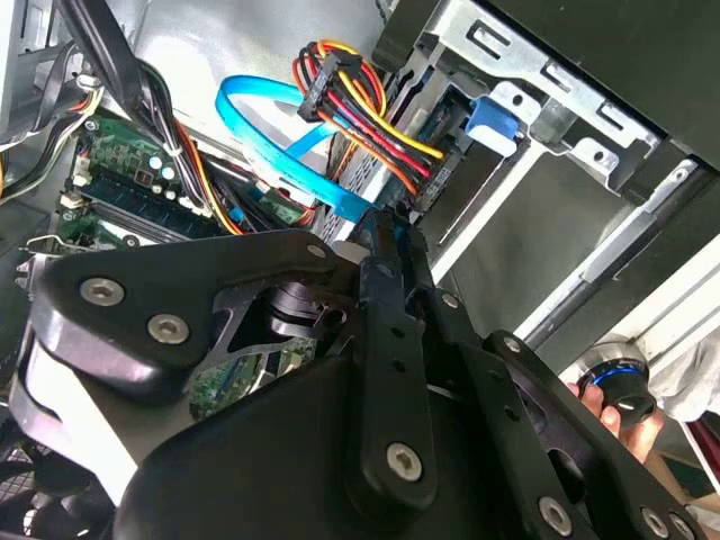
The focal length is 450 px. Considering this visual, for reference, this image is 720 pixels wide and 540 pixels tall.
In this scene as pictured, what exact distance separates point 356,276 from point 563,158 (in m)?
0.167

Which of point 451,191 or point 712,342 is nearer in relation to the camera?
point 451,191

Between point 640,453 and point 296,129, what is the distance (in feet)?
1.442

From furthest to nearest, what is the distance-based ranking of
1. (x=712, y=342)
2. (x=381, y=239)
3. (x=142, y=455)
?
(x=712, y=342), (x=381, y=239), (x=142, y=455)

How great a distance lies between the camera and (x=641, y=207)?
0.149m

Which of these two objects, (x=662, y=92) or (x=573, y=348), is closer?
(x=662, y=92)

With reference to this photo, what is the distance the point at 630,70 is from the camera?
119 mm

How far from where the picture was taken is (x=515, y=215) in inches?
10.00

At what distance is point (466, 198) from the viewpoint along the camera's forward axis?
0.162 metres

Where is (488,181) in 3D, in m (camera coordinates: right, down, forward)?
(0.047, -0.031, 0.158)

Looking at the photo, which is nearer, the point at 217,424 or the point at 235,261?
the point at 217,424

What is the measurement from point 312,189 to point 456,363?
0.086 meters

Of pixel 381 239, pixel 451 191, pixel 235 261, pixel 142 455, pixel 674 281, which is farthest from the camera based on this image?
pixel 674 281

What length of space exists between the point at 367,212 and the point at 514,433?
89 millimetres

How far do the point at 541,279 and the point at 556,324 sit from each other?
0.044m

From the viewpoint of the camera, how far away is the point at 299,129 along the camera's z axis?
0.972ft

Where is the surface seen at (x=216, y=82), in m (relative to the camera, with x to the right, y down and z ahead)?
(-0.089, -0.117, 0.281)

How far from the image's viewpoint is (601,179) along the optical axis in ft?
0.516

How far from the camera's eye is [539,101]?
0.457 feet

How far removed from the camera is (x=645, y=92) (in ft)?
0.400

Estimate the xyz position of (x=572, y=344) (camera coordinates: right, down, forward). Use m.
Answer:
(0.084, 0.030, 0.173)

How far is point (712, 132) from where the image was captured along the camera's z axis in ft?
0.422

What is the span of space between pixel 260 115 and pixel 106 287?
24.6 centimetres
